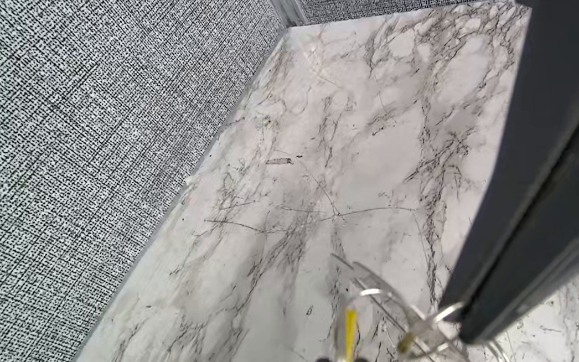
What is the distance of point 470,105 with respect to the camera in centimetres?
40.1

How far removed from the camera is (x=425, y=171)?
385 millimetres

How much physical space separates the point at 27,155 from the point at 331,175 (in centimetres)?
35.8

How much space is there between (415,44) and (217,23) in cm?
34.1

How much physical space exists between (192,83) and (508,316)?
1.999 feet

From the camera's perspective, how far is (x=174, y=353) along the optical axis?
42.2cm

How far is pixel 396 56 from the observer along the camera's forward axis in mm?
513

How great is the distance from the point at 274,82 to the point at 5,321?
0.45 meters

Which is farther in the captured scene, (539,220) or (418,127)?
(418,127)

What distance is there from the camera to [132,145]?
0.57 meters

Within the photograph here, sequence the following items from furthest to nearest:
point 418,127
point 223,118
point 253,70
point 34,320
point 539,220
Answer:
point 253,70
point 223,118
point 34,320
point 418,127
point 539,220

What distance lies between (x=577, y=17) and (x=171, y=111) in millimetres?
596

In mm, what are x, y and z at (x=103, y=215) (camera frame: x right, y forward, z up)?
(-247, 546, -43)

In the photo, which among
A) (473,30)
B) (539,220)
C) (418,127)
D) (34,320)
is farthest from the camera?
(34,320)

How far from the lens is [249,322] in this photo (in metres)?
0.39

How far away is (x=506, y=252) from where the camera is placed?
7.2cm

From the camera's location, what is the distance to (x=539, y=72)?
65 millimetres

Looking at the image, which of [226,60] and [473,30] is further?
[226,60]

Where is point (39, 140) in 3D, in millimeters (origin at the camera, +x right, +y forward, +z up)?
(-294, 486, 46)

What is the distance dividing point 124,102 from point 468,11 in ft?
1.65

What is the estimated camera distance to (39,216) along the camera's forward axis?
49.3cm

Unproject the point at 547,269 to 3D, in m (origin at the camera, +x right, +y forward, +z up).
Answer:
(0.050, 0.066, -0.016)

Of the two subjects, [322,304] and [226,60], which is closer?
[322,304]
